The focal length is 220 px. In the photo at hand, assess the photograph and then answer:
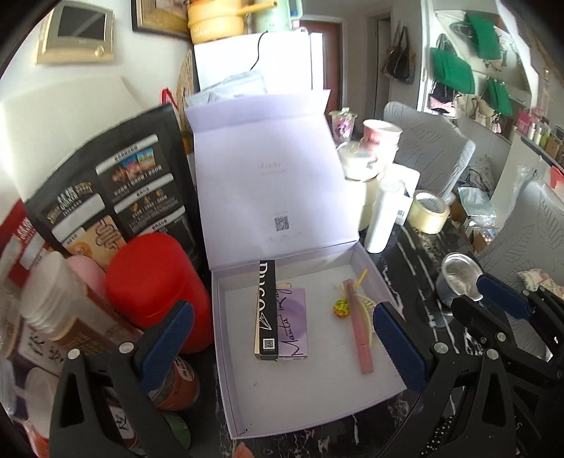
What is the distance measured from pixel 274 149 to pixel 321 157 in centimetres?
7.4

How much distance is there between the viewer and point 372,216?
1.103ft

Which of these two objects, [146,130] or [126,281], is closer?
[126,281]

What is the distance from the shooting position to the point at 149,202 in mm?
232

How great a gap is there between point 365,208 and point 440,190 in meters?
0.332

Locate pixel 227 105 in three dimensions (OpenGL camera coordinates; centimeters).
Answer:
(-7.9, 19.6, -26.8)

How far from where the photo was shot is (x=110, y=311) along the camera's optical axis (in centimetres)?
13.0

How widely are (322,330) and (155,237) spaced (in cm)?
23.9

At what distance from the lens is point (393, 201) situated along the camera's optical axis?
0.291m

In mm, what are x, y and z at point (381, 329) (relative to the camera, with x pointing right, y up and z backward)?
(51, -46, -95)

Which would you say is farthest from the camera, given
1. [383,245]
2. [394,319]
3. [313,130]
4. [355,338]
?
[383,245]

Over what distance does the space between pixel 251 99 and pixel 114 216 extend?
0.809 ft

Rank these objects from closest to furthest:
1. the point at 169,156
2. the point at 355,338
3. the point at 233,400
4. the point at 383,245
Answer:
the point at 233,400, the point at 169,156, the point at 355,338, the point at 383,245

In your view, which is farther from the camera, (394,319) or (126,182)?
(126,182)

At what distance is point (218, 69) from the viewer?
0.624m

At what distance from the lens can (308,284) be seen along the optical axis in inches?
12.89

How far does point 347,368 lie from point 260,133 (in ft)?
1.186

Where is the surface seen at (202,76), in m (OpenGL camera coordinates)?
(-0.309, 0.643, -0.640)

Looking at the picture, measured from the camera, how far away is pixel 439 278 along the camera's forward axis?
11.15 inches

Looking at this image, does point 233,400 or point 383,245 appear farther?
point 383,245

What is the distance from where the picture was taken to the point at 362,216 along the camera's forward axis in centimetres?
36.6

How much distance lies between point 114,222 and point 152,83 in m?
0.538

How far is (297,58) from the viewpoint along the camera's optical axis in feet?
2.061
